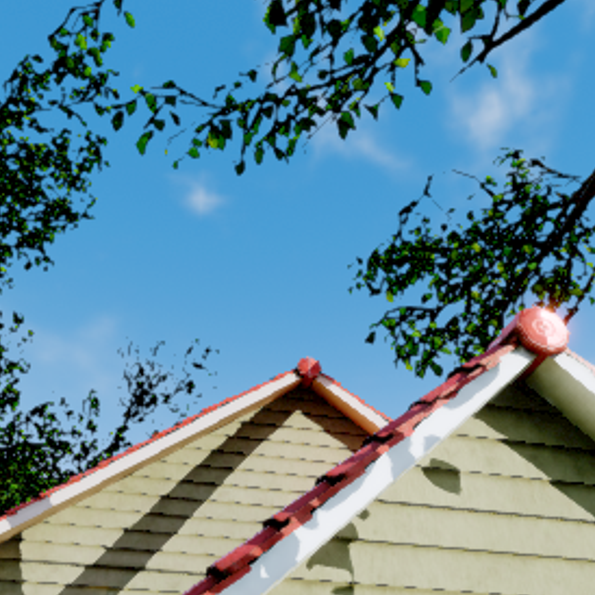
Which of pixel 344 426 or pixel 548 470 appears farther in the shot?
pixel 344 426

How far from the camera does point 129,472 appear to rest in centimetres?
864

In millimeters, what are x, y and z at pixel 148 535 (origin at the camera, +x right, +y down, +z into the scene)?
(-1887, 3052, 8285)

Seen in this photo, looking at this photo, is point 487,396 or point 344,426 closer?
point 487,396

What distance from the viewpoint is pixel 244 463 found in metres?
9.26

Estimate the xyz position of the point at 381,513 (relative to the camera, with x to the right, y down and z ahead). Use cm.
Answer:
(48, 127, 386)

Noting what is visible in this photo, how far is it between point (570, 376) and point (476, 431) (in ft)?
2.22

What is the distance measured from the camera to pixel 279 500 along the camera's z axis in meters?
9.04

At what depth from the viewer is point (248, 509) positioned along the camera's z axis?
885cm

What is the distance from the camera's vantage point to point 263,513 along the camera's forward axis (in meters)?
8.86

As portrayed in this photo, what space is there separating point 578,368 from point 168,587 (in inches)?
224

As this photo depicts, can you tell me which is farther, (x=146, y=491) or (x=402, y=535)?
(x=146, y=491)

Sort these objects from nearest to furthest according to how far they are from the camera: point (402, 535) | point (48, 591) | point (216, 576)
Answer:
point (216, 576), point (402, 535), point (48, 591)

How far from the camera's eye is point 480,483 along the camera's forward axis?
416cm

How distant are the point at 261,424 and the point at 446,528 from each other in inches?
237

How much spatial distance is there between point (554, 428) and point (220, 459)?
219 inches

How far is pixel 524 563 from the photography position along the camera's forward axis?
389 cm

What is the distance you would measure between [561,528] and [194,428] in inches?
230

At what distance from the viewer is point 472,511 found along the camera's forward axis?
13.2ft

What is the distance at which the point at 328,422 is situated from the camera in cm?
1003

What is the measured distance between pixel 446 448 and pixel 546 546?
81 centimetres

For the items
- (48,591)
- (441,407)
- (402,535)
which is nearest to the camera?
(402,535)

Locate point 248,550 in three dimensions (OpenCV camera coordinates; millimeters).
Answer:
(-245, 1292, 3313)
